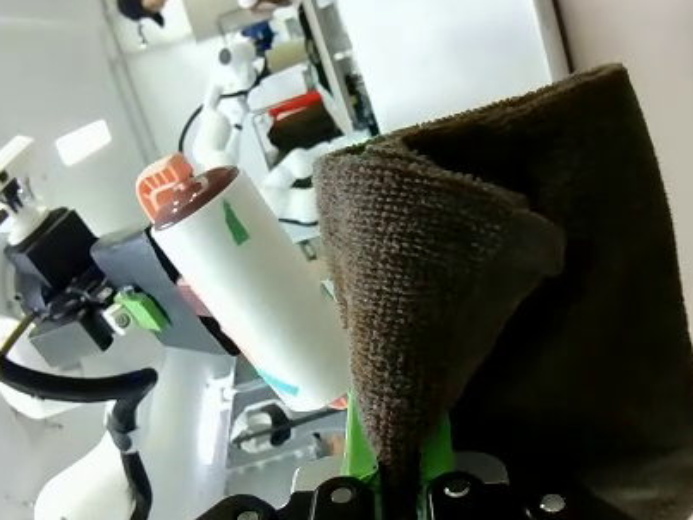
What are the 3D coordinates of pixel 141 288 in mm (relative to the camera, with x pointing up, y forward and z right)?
(-17, 349, -118)

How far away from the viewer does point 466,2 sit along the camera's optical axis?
0.289 meters

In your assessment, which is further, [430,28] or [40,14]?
[40,14]

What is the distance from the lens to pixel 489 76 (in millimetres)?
303

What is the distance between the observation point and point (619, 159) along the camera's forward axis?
0.132m

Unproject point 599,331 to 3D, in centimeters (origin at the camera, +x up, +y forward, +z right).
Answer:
(-1.7, 13.9, 5.9)

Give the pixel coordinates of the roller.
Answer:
(246, 271)

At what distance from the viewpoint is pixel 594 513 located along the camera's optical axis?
0.098 meters

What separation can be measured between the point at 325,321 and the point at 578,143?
15.7cm

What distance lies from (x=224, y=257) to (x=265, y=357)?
0.160ft

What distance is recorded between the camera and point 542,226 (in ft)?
0.409

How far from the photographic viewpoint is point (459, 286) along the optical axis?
120mm

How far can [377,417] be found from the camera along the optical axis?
12.5 centimetres

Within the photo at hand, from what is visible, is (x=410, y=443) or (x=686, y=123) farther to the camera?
(x=686, y=123)

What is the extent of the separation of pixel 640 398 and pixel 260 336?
15.9 cm

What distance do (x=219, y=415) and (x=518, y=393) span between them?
507.8 centimetres

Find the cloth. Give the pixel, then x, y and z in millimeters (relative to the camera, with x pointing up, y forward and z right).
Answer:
(513, 305), at (-10, 129, 35)

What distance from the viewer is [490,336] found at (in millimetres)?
129

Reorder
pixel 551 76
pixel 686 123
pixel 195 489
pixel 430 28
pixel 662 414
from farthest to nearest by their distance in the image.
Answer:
pixel 195 489 > pixel 430 28 > pixel 551 76 > pixel 686 123 > pixel 662 414
